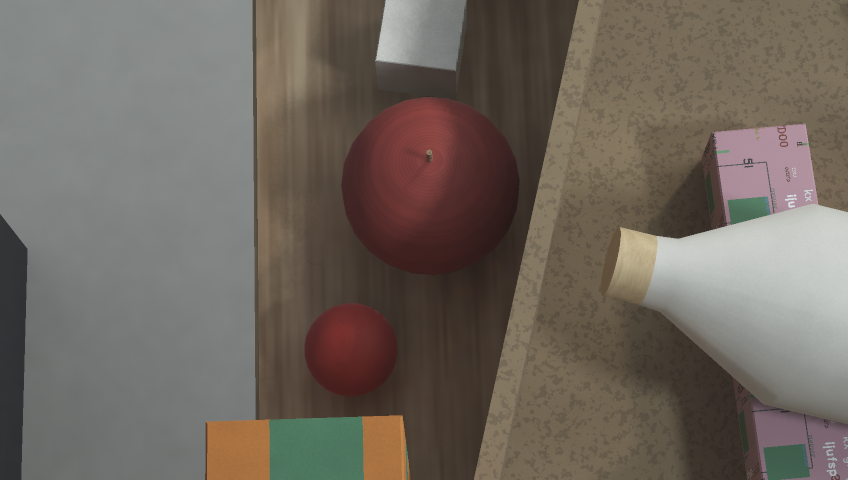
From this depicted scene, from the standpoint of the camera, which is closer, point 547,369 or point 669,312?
point 669,312

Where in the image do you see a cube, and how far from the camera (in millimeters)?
[421, 46], 884 millimeters

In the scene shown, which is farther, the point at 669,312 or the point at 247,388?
the point at 247,388

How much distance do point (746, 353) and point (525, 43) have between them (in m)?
0.225

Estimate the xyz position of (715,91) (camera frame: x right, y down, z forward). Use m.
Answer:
(0.142, -0.072, 0.913)

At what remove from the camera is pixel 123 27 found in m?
1.921

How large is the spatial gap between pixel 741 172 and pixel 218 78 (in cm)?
110.9

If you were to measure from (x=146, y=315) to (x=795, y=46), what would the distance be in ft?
3.398

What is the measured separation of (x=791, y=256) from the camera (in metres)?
0.766

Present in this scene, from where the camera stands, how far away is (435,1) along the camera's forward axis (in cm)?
89.0

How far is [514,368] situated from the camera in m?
0.756

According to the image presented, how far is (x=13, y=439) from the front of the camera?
176.5 centimetres

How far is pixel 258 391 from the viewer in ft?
2.880

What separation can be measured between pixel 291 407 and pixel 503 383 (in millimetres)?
154

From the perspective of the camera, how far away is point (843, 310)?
0.756m

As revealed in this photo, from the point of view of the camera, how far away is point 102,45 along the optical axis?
191.6cm

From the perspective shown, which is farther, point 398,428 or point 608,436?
point 608,436

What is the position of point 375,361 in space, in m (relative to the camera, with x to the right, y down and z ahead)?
(-0.022, 0.055, 0.843)
